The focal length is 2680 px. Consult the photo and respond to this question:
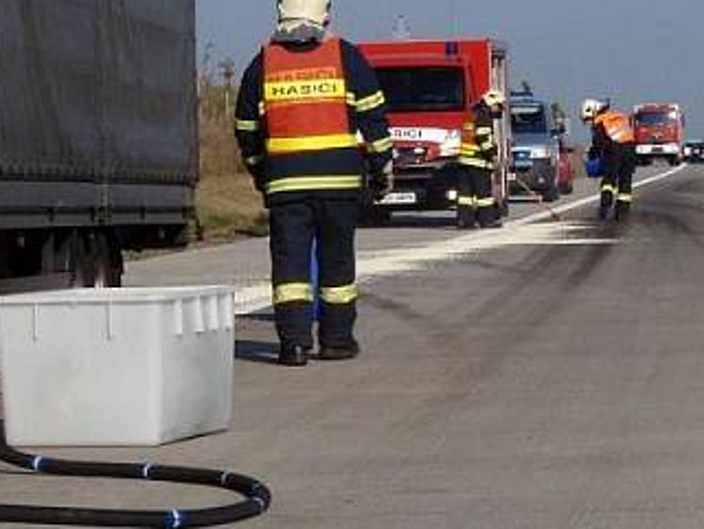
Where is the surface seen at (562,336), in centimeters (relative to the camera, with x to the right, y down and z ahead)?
(138, 48, 1750)

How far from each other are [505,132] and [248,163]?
25.1 m

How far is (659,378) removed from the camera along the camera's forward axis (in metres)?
14.5

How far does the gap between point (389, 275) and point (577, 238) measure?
8.12m

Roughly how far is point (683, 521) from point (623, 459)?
170 centimetres

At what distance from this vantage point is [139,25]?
1722cm

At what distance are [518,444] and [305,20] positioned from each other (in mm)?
4495

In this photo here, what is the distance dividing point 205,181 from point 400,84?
10.3m

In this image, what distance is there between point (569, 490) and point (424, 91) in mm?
28680

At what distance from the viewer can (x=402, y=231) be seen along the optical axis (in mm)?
37273

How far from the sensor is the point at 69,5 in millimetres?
15389

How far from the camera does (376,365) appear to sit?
15.8m

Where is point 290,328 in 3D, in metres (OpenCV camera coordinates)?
(-0.36, 0.37, 15.69)

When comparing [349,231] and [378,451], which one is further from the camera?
[349,231]

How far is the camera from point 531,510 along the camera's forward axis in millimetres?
9768

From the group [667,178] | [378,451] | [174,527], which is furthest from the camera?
[667,178]

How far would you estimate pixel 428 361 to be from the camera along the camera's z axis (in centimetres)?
1596

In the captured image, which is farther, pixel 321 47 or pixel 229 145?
pixel 229 145

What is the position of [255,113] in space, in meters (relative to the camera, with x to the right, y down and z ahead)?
(-0.56, -0.89, 15.74)

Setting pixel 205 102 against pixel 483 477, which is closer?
pixel 483 477

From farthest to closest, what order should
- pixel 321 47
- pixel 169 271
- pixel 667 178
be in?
pixel 667 178
pixel 169 271
pixel 321 47

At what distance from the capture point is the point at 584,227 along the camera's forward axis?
3662cm

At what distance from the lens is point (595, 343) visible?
16.9 meters
